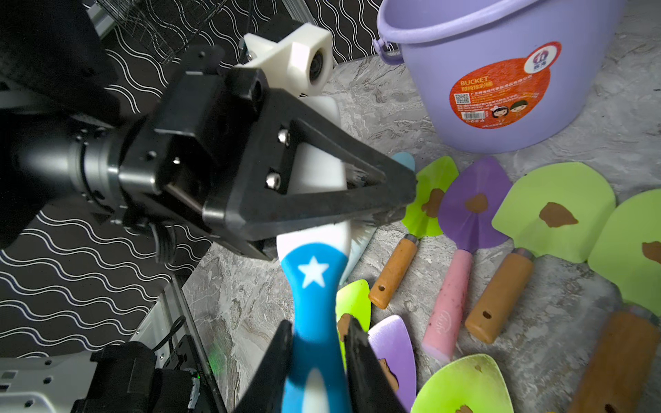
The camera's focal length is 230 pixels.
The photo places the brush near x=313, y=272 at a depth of 9.2 centimetres.
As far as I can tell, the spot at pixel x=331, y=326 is 8.2 centimetres from the camera.
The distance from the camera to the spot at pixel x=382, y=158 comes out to 10.6 centimetres.
